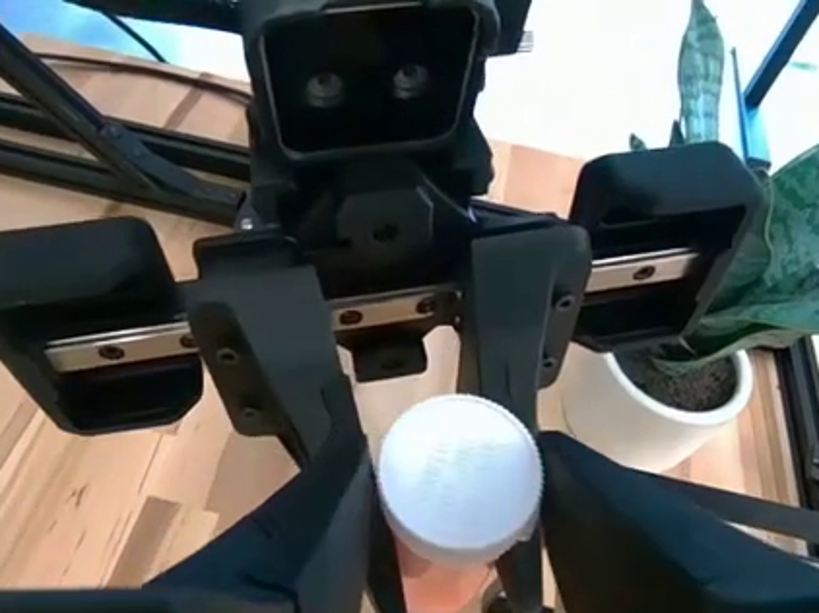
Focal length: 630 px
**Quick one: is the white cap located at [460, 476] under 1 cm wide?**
No

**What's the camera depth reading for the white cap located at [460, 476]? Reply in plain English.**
It's about 9.6 cm away.

